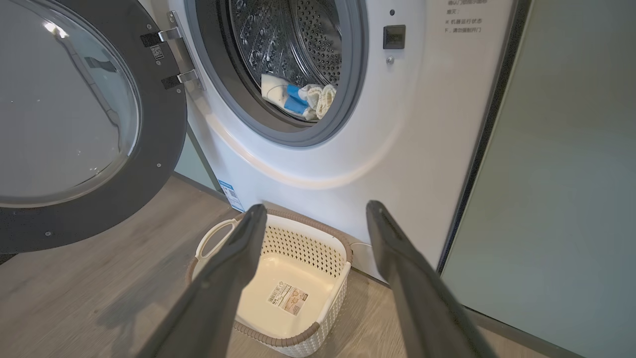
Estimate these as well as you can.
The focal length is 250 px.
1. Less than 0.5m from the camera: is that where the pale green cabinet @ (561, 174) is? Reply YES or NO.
YES.
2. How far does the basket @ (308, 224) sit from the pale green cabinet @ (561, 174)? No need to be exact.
0.39m.
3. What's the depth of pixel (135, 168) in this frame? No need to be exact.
0.43m.
